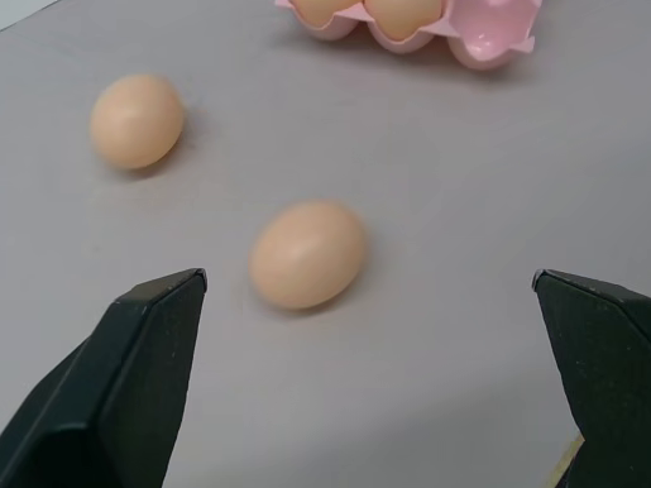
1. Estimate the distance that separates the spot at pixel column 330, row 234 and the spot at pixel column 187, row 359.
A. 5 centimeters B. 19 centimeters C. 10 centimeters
C
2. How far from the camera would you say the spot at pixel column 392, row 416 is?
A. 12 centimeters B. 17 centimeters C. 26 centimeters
B
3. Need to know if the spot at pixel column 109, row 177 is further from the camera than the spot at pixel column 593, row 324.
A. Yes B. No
A
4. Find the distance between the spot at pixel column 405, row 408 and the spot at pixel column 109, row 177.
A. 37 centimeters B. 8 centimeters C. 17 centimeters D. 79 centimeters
C
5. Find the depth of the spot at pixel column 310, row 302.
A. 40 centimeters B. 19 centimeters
B
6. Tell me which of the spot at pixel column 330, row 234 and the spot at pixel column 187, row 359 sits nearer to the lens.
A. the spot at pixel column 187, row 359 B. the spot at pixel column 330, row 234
A
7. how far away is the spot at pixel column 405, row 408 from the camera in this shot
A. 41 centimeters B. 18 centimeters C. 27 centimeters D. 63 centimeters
B
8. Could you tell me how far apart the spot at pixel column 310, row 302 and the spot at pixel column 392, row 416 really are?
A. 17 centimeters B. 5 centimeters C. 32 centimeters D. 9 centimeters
B
